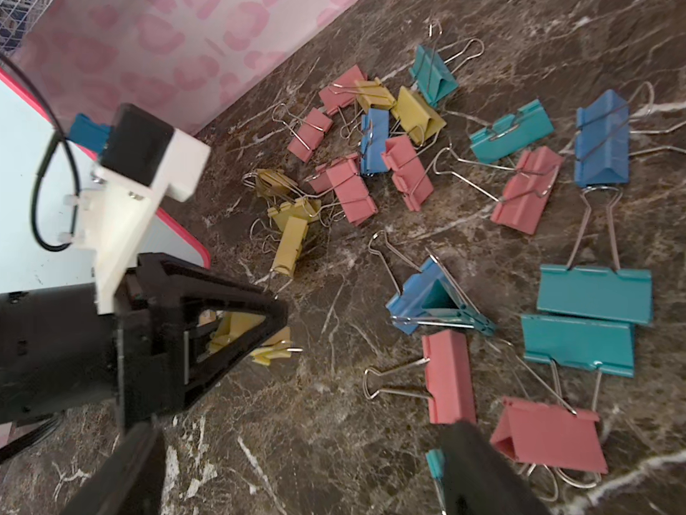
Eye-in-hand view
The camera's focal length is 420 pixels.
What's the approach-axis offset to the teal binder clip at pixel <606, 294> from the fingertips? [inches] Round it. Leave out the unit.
5
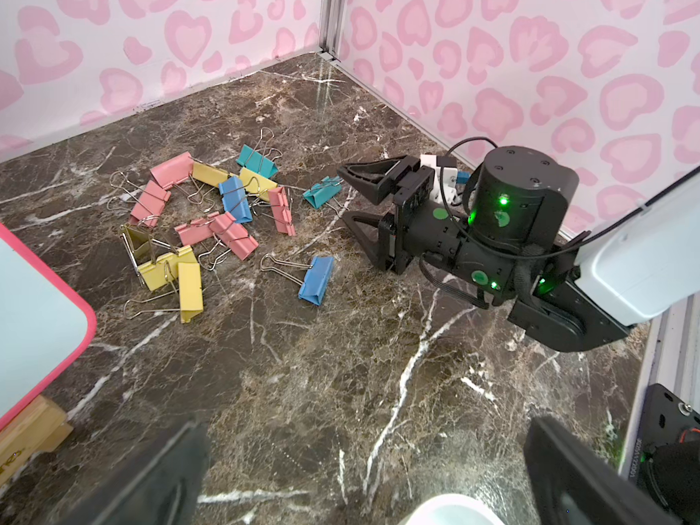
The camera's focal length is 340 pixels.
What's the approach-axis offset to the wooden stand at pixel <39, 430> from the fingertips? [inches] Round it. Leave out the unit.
3
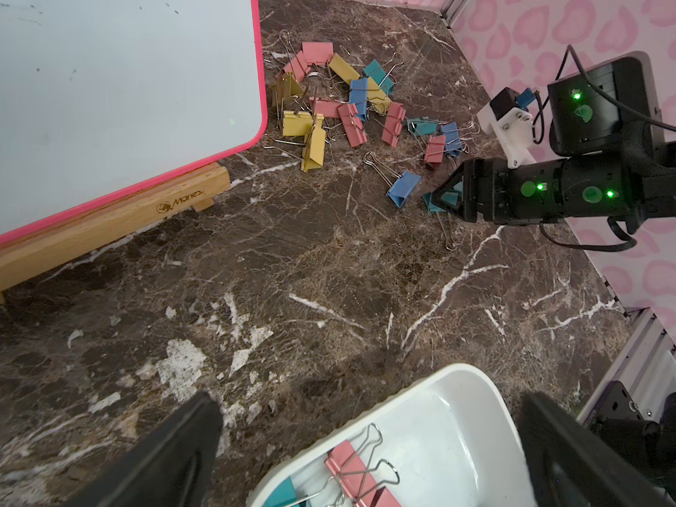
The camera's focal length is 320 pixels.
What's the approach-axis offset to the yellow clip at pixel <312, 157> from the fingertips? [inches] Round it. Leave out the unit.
12
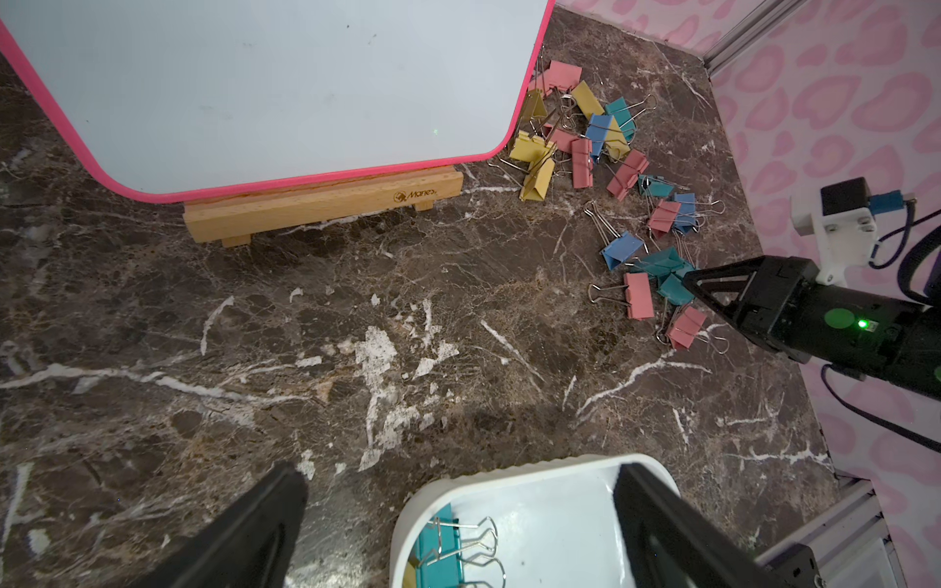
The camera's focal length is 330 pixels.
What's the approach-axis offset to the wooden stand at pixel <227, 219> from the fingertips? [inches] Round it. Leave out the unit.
5
